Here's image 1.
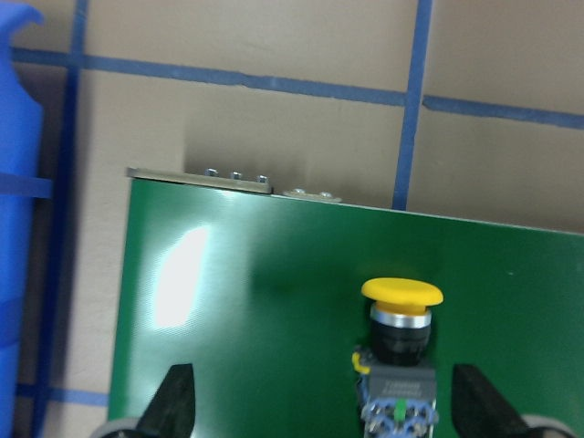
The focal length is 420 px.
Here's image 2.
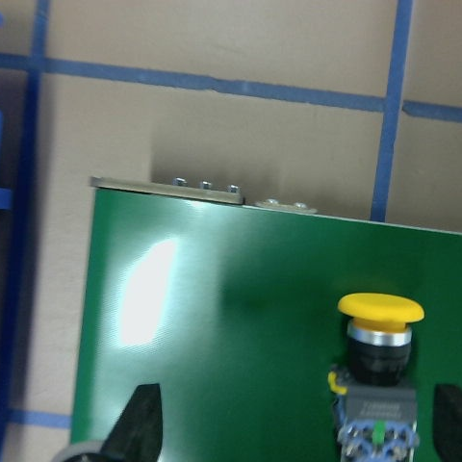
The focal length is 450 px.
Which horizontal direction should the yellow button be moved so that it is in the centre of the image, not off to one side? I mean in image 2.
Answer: Left
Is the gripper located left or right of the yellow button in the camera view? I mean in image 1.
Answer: Left
